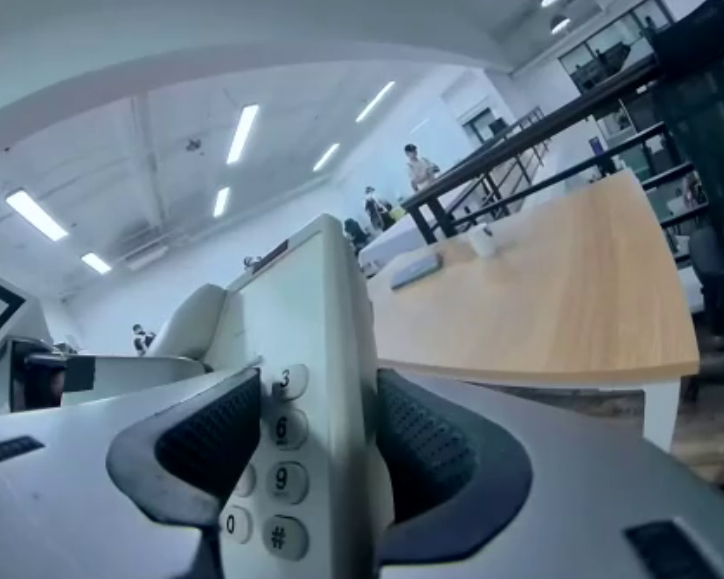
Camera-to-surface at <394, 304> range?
The surface at <394, 304> is at a depth of 3.1 ft.

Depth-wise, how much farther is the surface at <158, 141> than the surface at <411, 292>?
From the viewpoint, the surface at <158, 141> is farther than the surface at <411, 292> by approximately 5.1 ft.

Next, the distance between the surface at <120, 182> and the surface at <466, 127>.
Taking depth into account, the surface at <120, 182> and the surface at <466, 127> are 19.6 ft apart.

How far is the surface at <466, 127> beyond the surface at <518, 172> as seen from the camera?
The extra depth of the surface at <466, 127> over the surface at <518, 172> is 4.9 ft.

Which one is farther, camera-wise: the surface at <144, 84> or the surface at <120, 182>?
Checking the surface at <144, 84> against the surface at <120, 182>, the farther from the camera turns out to be the surface at <120, 182>.

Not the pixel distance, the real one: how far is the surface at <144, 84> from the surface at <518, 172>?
Measured in 3D, the distance from the surface at <144, 84> to the surface at <518, 172> is 11.8 ft.

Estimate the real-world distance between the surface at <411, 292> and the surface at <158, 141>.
The Euclidean distance from the surface at <411, 292> to the surface at <158, 141> measures 12.5 ft.

